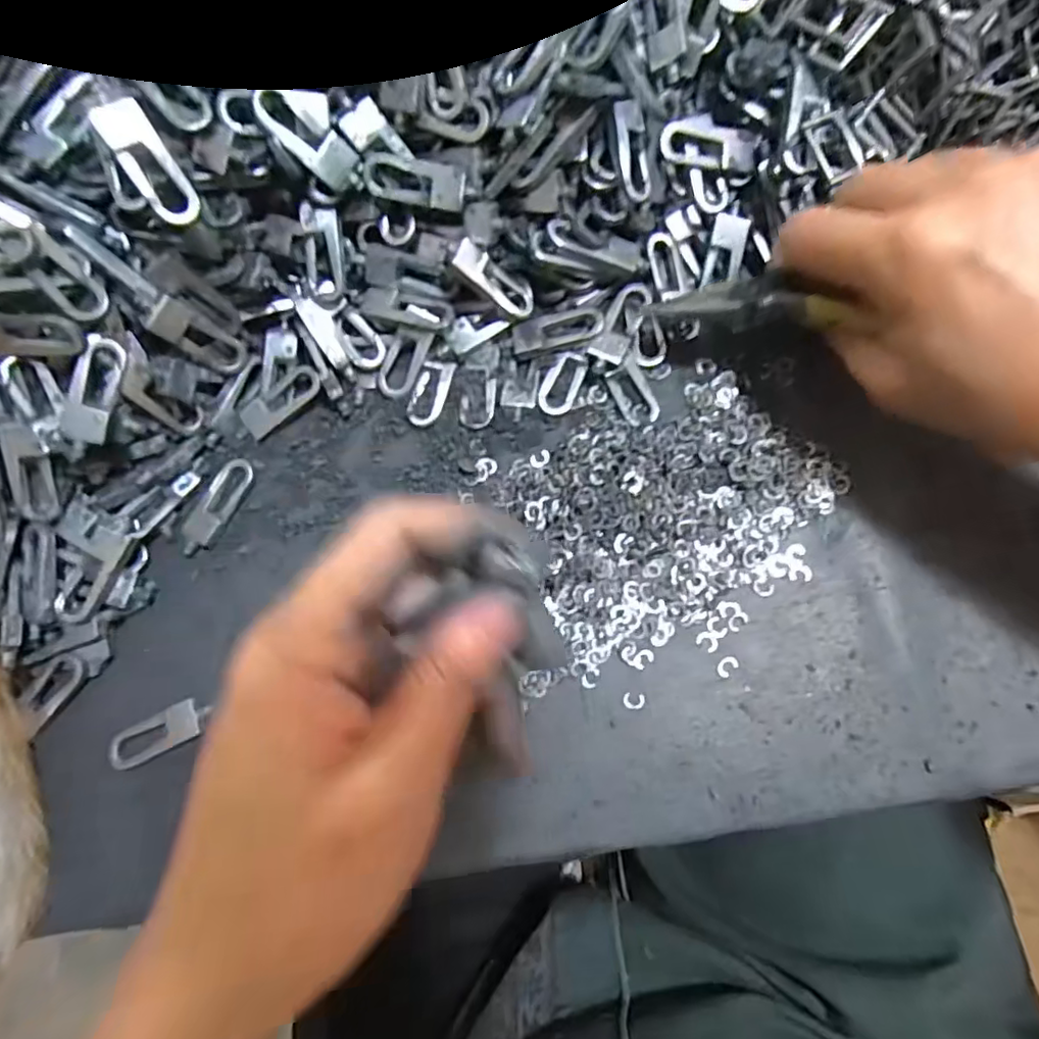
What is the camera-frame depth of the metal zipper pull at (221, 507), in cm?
25.7
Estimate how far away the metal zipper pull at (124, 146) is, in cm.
20.6
